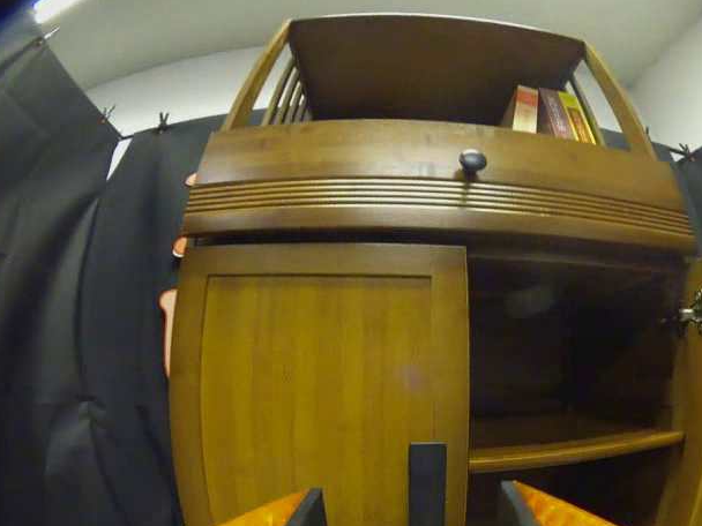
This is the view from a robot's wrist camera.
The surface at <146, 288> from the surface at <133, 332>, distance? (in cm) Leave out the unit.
14.4
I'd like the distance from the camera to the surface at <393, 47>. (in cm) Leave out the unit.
65.9
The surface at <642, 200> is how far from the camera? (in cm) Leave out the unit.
31.6
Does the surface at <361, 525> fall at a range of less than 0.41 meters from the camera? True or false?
True
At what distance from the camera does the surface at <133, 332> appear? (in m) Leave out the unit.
0.913
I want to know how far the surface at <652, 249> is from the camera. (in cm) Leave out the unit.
29.8
